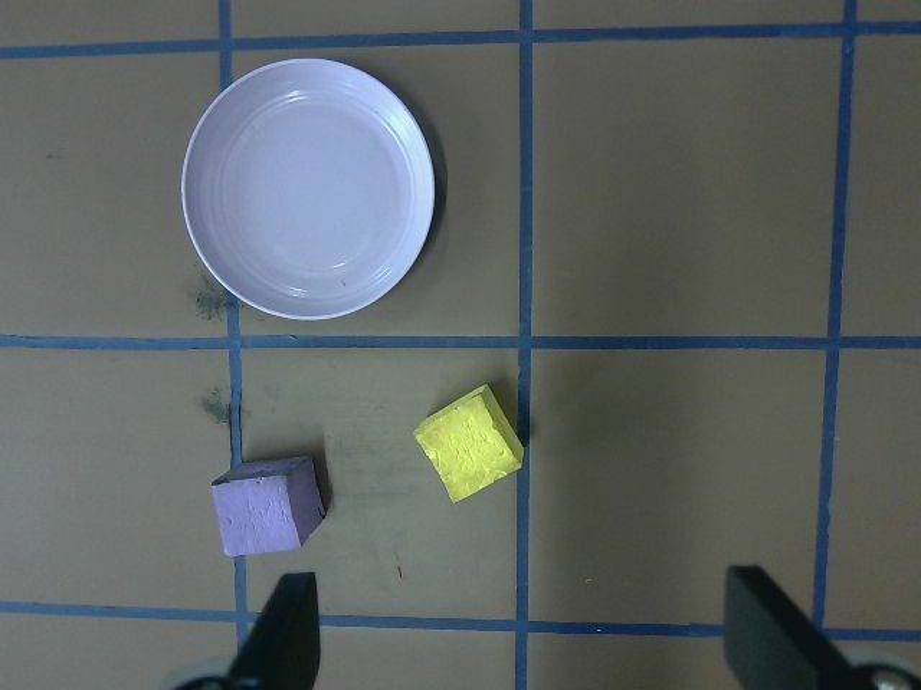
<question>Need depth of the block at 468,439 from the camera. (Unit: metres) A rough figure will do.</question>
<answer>0.49 metres</answer>
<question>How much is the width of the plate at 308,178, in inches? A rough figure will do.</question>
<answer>8 inches</answer>
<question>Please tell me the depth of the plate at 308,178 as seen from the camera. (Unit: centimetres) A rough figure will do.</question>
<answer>53 centimetres</answer>
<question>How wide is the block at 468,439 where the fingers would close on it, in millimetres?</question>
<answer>66 millimetres</answer>
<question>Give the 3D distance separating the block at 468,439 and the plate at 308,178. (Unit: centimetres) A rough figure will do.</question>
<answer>24 centimetres</answer>
